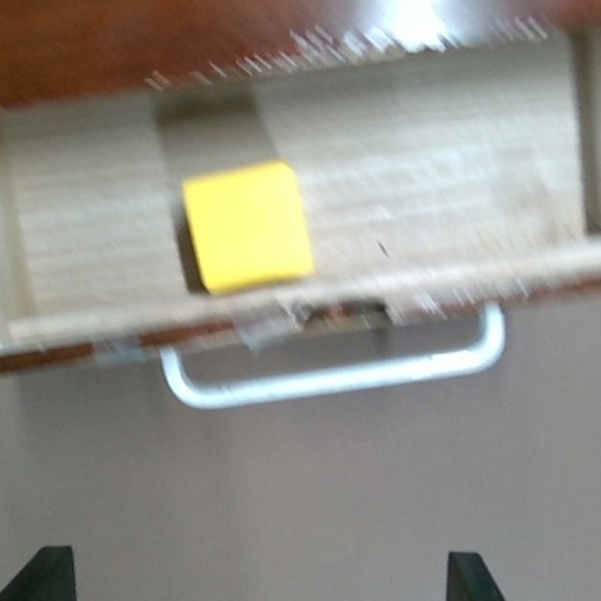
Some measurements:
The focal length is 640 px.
the handle located at x=336, y=377 distance (gripper tips)	191 millimeters.
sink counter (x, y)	Not in this picture.
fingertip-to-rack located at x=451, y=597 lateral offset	Rack not visible.
block pixel	x=246, y=225
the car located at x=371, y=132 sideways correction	No car in this image.
